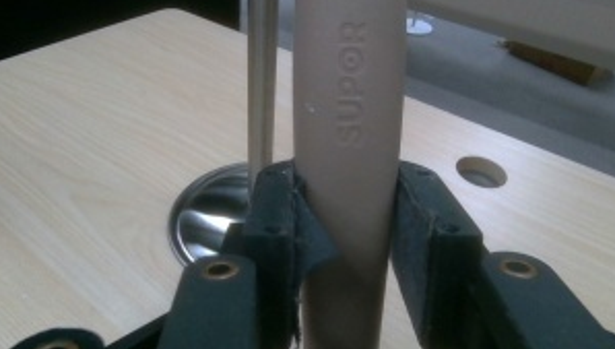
Estimate how far from the lens the point at column 611, row 290 is. (in centimeters) about 34.6 cm
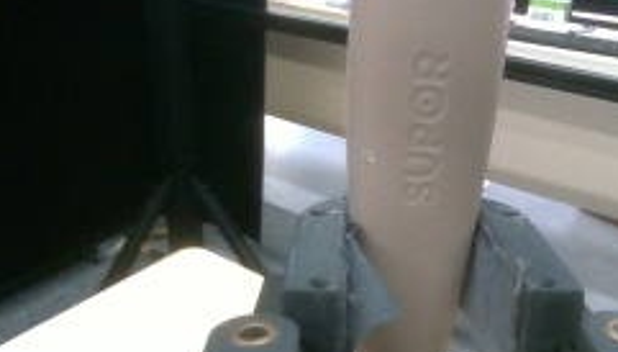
Estimate how far from the lens the point at column 162, row 14 is. (in centimeters) about 147.1 cm
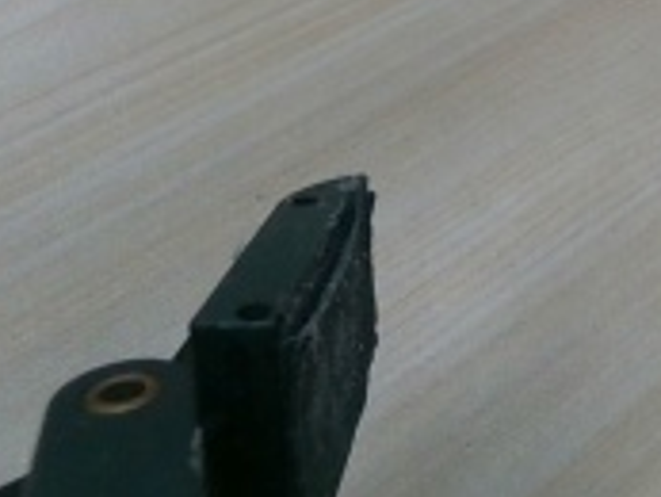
Estimate how far from the lens the point at column 66, row 105 is. (in centimeters) about 18.1 cm
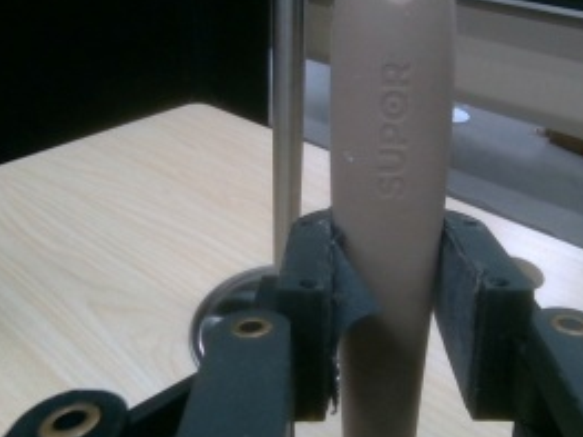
Estimate how far from the lens the point at column 111, row 94 is. (in centimeters) about 156.2 cm
